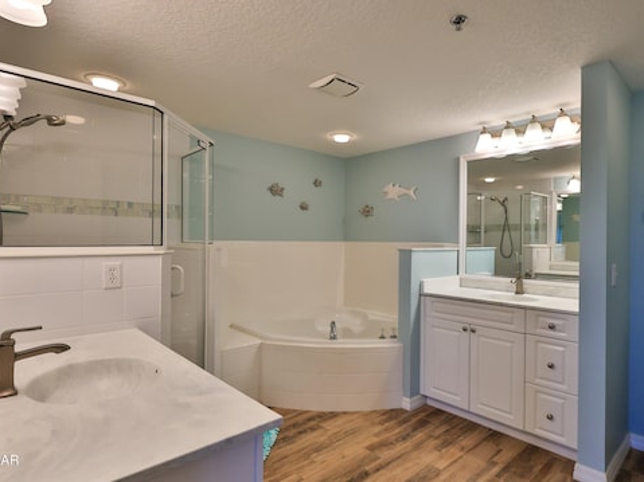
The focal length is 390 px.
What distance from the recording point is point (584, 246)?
6.32 feet

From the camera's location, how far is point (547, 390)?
219 cm

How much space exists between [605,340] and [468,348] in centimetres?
90

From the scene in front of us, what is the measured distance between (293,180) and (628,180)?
284 cm

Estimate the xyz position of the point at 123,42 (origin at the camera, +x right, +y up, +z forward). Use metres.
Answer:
(-0.96, 0.97, 1.99)

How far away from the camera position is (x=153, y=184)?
2.40m

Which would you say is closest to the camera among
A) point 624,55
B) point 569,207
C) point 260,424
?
point 260,424

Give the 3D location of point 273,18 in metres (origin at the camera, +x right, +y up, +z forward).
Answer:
(-0.20, 0.96, 1.70)

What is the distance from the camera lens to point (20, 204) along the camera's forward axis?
7.12 ft

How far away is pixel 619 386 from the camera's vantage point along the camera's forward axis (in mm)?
2080

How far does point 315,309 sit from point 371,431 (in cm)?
170

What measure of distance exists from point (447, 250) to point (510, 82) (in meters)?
1.38

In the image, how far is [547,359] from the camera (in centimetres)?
218

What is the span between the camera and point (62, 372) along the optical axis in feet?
4.61

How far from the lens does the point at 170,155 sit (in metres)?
2.35

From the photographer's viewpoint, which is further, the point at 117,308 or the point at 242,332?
the point at 242,332

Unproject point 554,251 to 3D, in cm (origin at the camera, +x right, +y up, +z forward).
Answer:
(169, -8, 266)

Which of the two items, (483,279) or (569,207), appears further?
(483,279)

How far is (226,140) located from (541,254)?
2.81 m

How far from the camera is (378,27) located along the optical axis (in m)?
1.71

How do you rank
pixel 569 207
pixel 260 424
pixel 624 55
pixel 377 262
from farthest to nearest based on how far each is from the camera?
pixel 377 262 > pixel 569 207 > pixel 624 55 > pixel 260 424

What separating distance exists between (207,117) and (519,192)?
252cm

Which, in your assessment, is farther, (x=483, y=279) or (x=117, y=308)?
(x=483, y=279)
